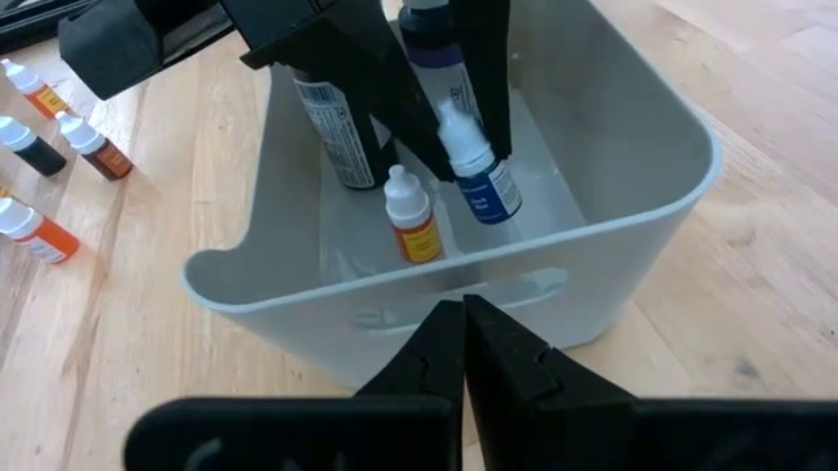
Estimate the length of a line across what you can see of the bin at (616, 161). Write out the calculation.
True span ≈ 13.7 cm
Edges: (183, 272), (707, 128)
Span in the image = sqrt((707 - 183)^2 + (272 - 128)^2) = 543 px
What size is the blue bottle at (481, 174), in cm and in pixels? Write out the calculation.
True span ≈ 4.6 cm
Edges: (444, 103), (505, 220)
Span in the image = sqrt((505 - 444)^2 + (220 - 103)^2) = 132 px
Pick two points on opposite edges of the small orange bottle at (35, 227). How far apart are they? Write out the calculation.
True span ≈ 1.8 cm
Edges: (25, 245), (43, 216)
Span in the image = sqrt((43 - 25)^2 + (245 - 216)^2) = 34 px
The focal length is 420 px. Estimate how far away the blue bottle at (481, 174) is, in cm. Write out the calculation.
Distance from the camera = focal length * true span / span in the image = 420 * 4.6 / 132 = 14.6 cm
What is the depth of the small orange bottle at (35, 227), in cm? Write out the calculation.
Distance from the camera = focal length * true span / span in the image = 420 * 1.8 / 34 = 22.2 cm
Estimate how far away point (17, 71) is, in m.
0.333
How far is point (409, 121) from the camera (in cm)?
13.5
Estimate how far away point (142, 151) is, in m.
0.301
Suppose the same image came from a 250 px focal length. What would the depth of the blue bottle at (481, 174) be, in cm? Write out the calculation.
Distance from the camera = focal length * true span / span in the image = 250 * 4.6 / 132 = 8.7 cm
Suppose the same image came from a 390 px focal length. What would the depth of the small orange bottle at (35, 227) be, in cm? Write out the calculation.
Distance from the camera = focal length * true span / span in the image = 390 * 1.8 / 34 = 20.6 cm
